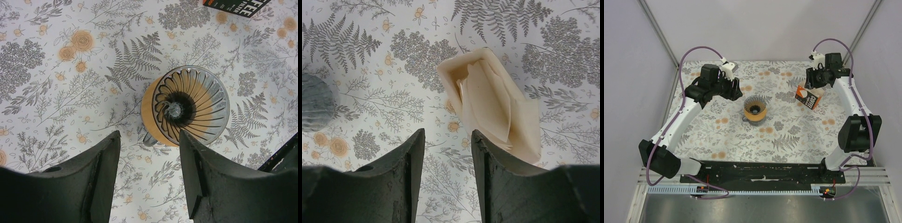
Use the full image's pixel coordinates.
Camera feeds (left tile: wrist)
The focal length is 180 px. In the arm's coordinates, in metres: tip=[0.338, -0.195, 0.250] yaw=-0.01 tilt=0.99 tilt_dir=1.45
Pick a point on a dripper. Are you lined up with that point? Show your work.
Dripper: pixel (186, 109)
Going straight down, the gripper lands at: (131, 134)
Gap right in the image ≈ 0.084 m
Gap up in the image ≈ 0.041 m
Image right, in the arm's axes = (cos(yaw), sin(yaw)) = (cos(-0.01), sin(-0.01)) = (1.000, -0.010)
Image up, in the arm's axes = (-sin(yaw), cos(yaw)) = (0.010, 1.000)
Move = gap right × image right + gap up × image up = 0.084 × (1.000, -0.010) + 0.041 × (0.010, 1.000) = (0.084, 0.040) m
Target = tip + move = (0.338, -0.195) + (0.084, 0.040) = (0.422, -0.155) m
Distance to move = √(0.084² + 0.040²) = 0.093 m
Lined up (within 0.02 m)? 0.093 ≥ 0.02, so no
